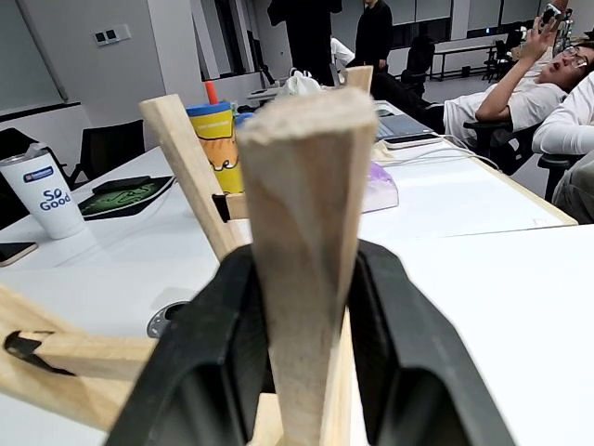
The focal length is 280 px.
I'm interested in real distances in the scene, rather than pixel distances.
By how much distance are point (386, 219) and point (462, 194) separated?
15.8 cm

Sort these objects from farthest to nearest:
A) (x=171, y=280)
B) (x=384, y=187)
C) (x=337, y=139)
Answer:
(x=384, y=187) → (x=171, y=280) → (x=337, y=139)

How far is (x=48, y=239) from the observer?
61.0cm

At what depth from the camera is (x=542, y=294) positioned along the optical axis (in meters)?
0.292

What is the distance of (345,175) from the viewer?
55 mm

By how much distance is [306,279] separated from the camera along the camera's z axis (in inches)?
2.65

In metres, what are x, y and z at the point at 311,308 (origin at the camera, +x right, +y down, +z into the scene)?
(0.002, 0.019, 0.072)

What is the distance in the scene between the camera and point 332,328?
0.076 metres

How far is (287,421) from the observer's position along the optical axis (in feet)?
0.368

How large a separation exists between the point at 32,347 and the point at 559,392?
339mm

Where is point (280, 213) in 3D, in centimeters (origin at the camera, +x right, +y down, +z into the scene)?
(-0.5, -0.5, 6.0)

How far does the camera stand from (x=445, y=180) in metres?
0.572

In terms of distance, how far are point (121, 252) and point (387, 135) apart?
79.2 centimetres

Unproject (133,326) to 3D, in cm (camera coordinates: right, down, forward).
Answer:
(-20.5, 11.0, 34.0)

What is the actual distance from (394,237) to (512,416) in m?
0.259

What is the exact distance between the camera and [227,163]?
52.1cm

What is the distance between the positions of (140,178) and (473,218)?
91.1cm

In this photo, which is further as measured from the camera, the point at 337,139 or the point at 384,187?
the point at 384,187

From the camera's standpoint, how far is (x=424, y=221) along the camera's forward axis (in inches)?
17.79

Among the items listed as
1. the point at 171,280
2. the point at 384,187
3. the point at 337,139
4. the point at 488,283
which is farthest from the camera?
the point at 384,187

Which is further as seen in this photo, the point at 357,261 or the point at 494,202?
the point at 494,202

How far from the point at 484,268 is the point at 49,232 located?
797mm

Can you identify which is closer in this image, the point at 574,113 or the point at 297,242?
the point at 297,242
